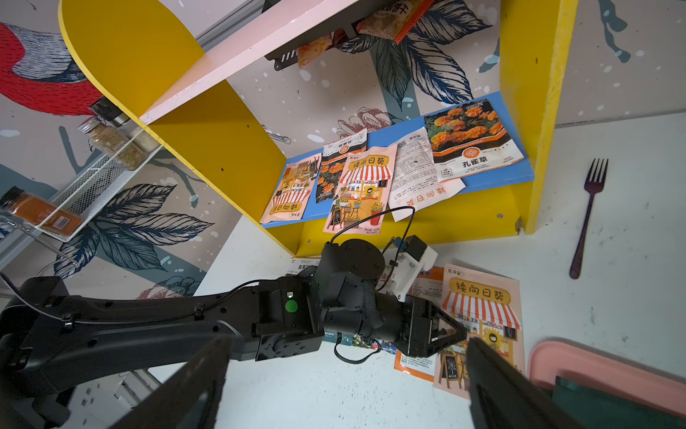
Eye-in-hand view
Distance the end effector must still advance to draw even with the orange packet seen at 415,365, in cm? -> 17.6 centimetres
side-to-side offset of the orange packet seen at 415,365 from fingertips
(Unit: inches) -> Right by 4.3 inches
